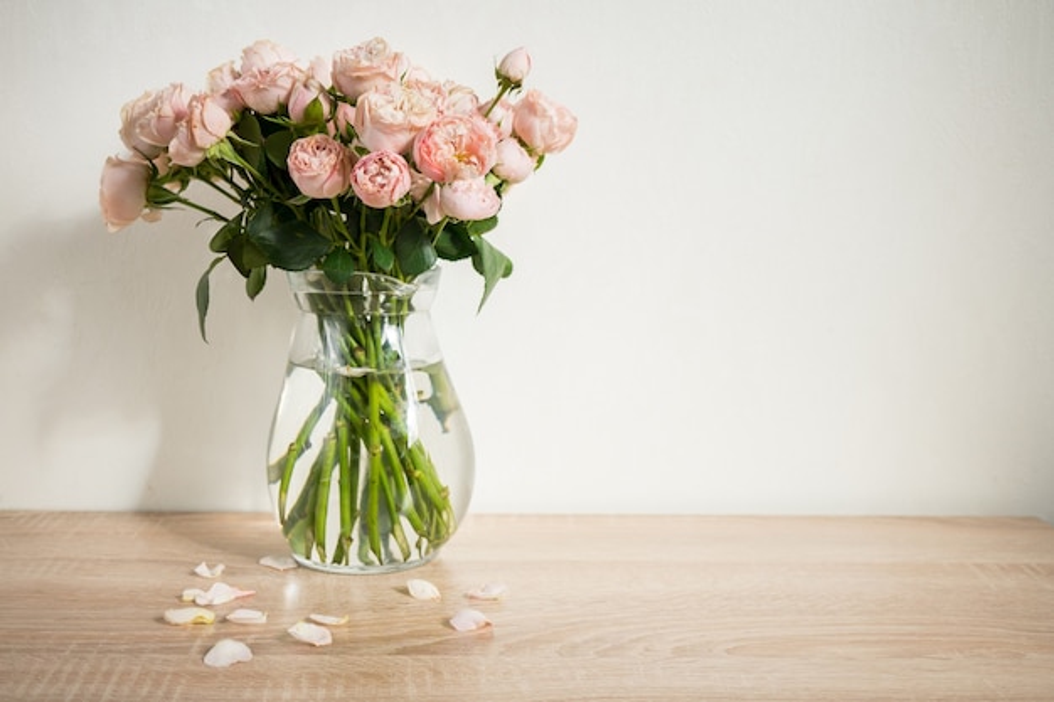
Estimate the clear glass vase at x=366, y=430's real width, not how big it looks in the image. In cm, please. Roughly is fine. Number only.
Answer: 14
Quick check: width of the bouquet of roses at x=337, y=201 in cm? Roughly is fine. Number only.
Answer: 31
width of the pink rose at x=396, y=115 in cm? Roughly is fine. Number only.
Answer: 6
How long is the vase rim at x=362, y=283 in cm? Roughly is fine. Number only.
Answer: 10
